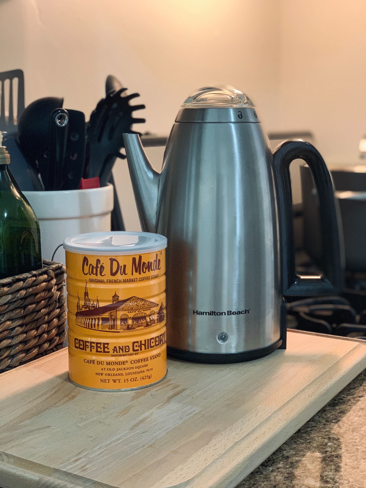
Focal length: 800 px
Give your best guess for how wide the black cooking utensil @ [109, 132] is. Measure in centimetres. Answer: 6.8 cm
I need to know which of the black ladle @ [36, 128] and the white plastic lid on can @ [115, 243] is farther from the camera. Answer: The black ladle
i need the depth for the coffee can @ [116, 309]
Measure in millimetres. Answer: 749 mm
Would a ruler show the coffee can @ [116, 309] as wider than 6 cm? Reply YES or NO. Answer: YES
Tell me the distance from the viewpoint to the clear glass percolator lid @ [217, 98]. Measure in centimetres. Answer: 84.0 cm
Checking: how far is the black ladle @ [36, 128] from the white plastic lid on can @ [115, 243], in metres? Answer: 0.257 m
